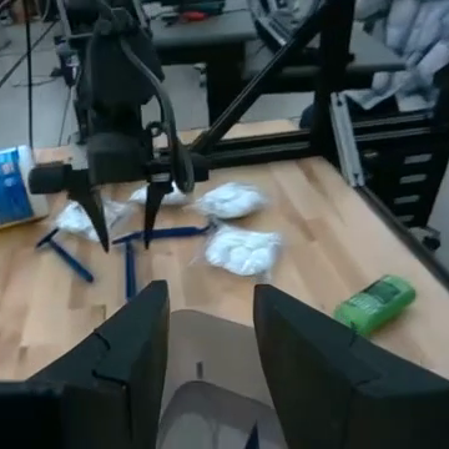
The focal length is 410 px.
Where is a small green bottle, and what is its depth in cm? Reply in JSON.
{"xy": [374, 306], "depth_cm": 38.0}
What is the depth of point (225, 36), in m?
0.90
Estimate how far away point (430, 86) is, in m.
1.34
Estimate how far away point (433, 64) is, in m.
1.31
